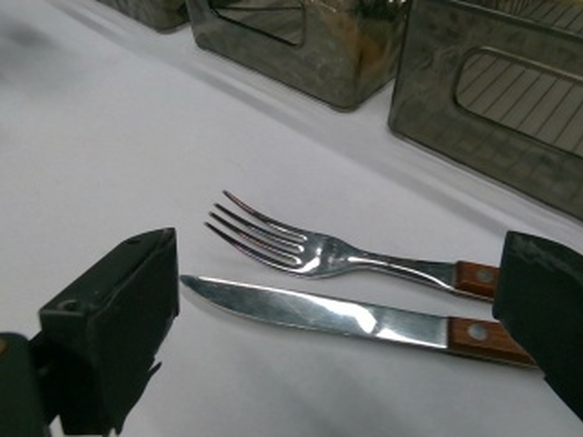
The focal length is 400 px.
the knife seen at (339, 317) camera depth ... 15.4 cm
the fork seen at (321, 252) z-depth ... 17.5 cm
the spot at pixel (409, 219) z-depth ... 18.6 cm
closest to lens, the spot at pixel (113, 166) or the spot at pixel (500, 217) ... the spot at pixel (500, 217)
